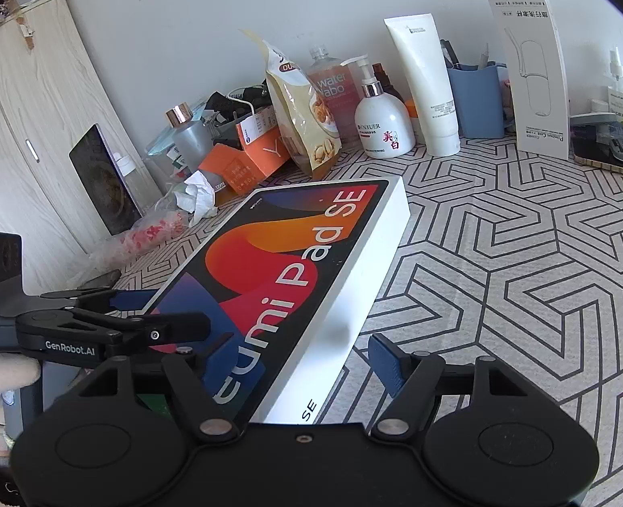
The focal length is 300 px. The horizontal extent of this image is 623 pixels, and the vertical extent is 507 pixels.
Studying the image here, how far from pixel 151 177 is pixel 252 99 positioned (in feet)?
2.236

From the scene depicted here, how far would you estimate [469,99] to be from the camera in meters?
0.314

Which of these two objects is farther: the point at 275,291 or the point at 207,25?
the point at 207,25

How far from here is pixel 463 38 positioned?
308 millimetres

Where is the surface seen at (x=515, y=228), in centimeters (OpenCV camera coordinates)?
(16.8, -2.3, 20.5)

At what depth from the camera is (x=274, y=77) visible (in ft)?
1.009

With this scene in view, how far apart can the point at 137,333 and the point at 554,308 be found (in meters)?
0.248

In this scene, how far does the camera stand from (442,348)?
0.158m

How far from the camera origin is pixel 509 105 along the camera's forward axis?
0.983 feet

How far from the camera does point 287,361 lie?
0.465ft

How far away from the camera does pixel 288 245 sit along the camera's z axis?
0.225 m

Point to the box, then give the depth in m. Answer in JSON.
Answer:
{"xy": [293, 241], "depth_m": 0.227}

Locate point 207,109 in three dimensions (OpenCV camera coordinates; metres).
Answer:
(-0.206, -0.294, 0.532)

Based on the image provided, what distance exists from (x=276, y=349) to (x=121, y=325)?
0.087 m

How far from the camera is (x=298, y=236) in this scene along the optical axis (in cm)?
22.9

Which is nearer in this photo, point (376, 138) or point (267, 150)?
point (376, 138)

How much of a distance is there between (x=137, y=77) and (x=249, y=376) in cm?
96.7
